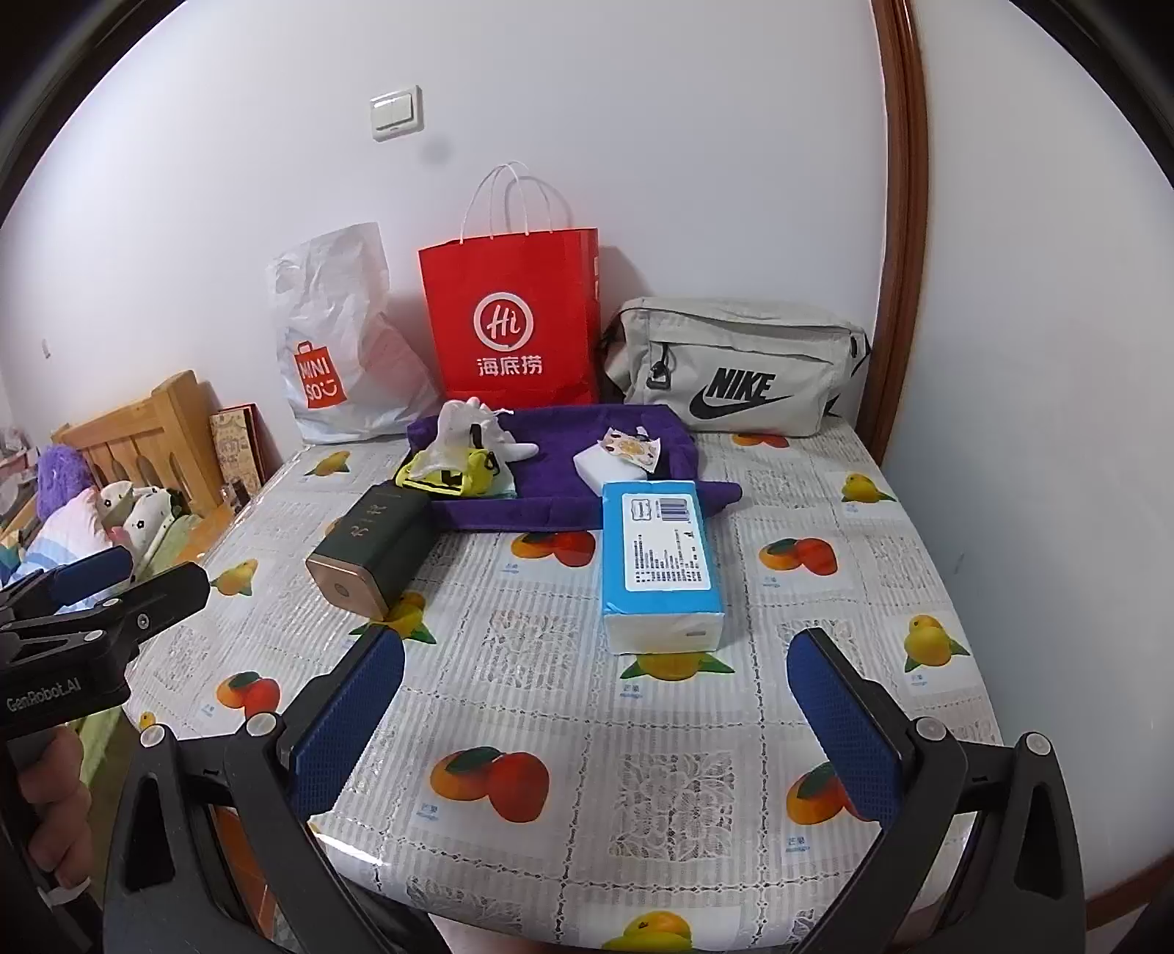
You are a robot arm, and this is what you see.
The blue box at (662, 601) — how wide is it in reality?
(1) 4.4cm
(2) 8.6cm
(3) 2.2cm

2

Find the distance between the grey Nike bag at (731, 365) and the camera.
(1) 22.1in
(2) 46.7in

1

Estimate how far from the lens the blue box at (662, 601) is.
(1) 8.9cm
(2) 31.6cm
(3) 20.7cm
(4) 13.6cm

2

